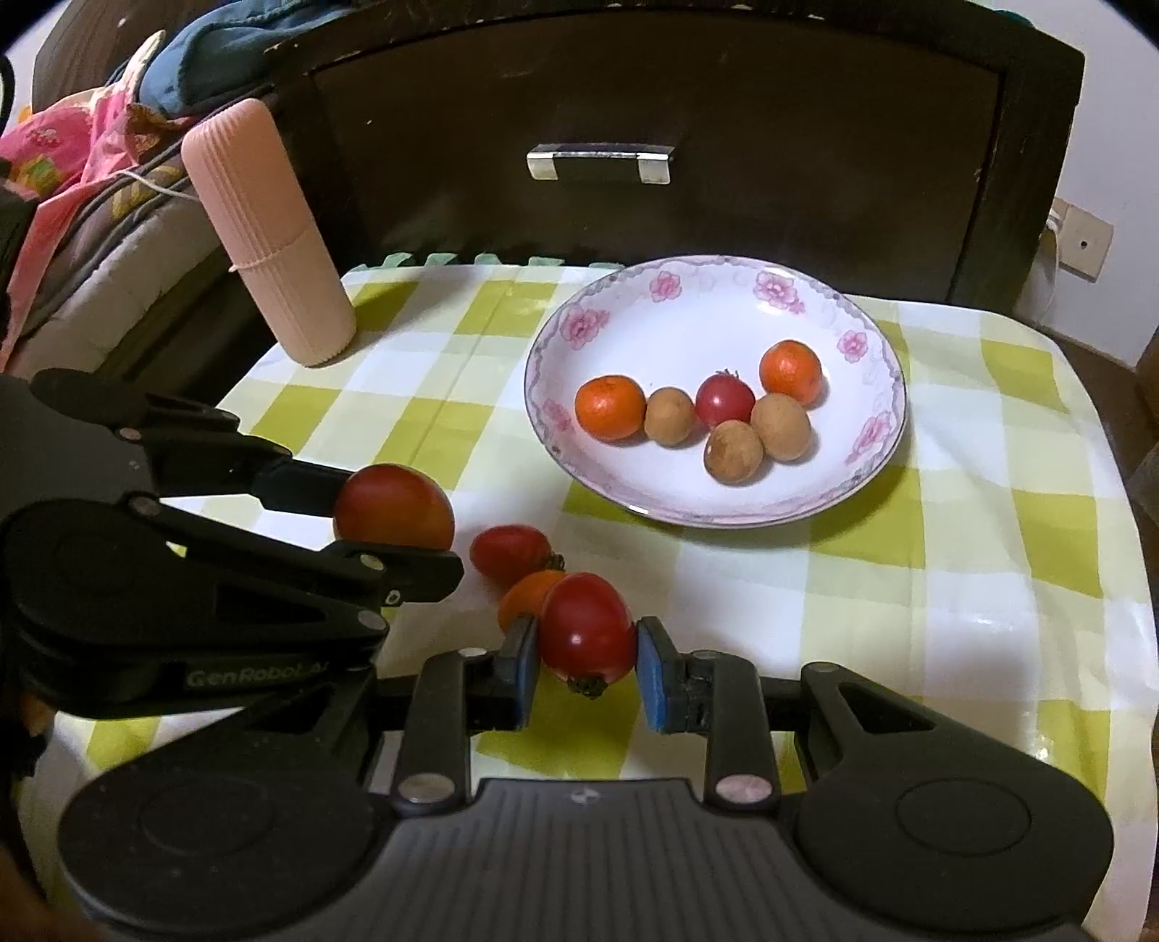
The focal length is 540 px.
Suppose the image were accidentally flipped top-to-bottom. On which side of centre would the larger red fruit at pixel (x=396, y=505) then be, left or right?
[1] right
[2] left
[2]
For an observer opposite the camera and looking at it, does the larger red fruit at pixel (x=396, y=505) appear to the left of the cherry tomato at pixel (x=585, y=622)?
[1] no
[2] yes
[1]
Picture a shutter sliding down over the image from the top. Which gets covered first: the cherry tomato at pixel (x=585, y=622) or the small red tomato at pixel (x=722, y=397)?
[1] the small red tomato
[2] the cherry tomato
[1]
